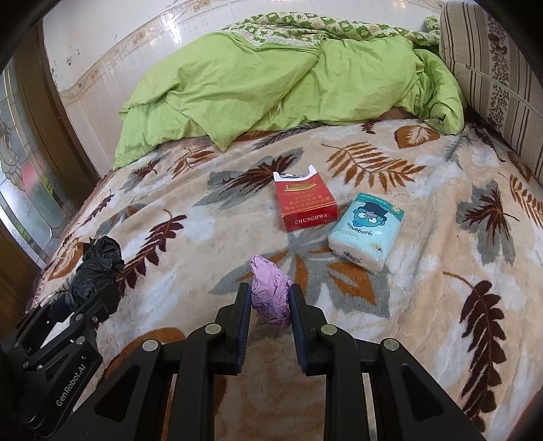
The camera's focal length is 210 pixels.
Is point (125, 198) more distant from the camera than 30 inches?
no
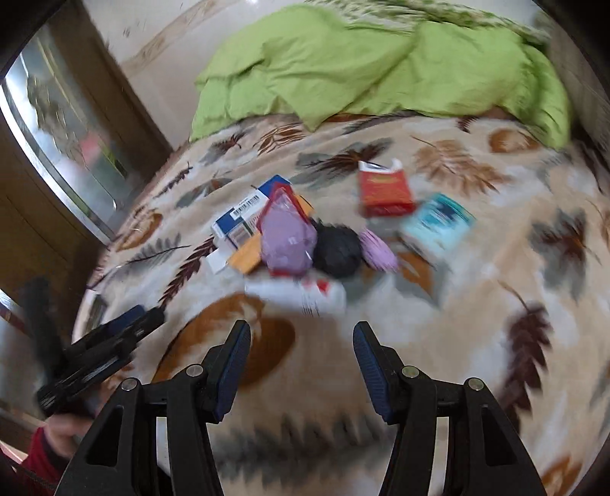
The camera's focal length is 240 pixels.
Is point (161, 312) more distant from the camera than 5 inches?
yes
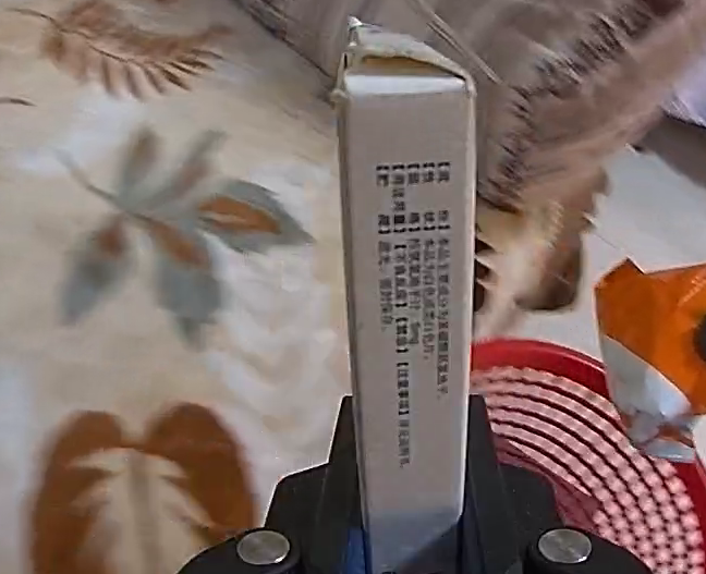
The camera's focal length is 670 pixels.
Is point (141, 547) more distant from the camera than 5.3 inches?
yes
